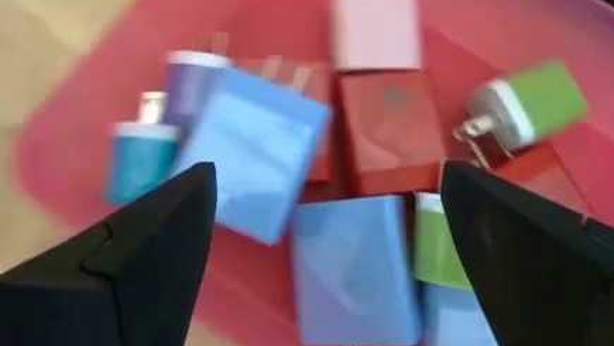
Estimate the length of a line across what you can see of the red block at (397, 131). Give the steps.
Actual span ~ 4.2 cm
Endpoints: (346, 135), (439, 128)
Span in pixels = sqrt((439 - 346)**2 + (135 - 128)**2) = 93 px
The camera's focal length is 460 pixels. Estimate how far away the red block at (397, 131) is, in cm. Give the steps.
Depth = focal length * actual span / span in pixels = 460 * 4.2 / 93 = 20.8 cm
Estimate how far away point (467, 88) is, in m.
0.244
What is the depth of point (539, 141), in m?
0.211
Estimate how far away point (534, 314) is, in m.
0.074
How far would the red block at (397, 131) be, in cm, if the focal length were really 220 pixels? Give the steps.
Depth = focal length * actual span / span in pixels = 220 * 4.2 / 93 = 9.9 cm
